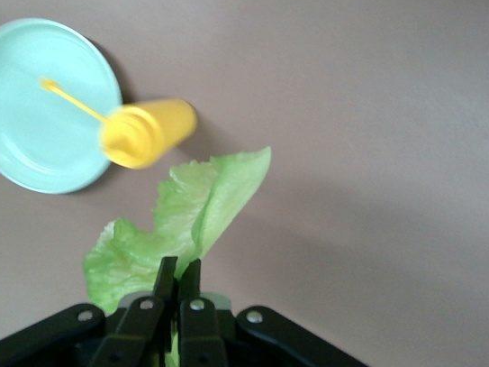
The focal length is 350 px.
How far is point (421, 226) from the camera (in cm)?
36.8
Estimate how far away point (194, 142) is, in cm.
39.9
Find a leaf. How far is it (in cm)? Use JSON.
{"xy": [202, 196], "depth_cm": 18.4}
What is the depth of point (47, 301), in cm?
48.4
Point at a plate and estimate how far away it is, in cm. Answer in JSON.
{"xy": [34, 136], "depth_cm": 43.0}
